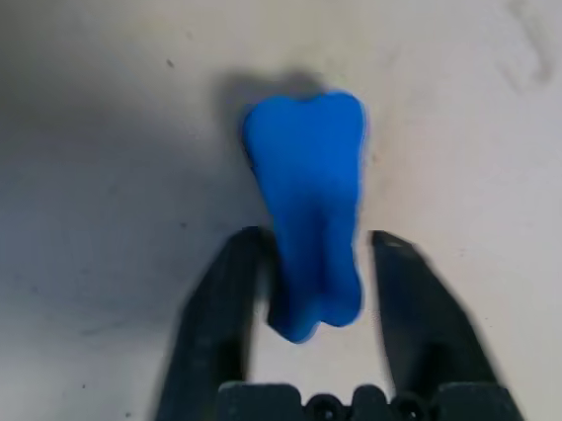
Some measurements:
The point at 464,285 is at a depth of 14.1 cm.
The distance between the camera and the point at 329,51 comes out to 11.1 cm.
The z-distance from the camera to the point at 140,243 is 10.9 cm.
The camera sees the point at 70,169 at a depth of 10.1 cm.
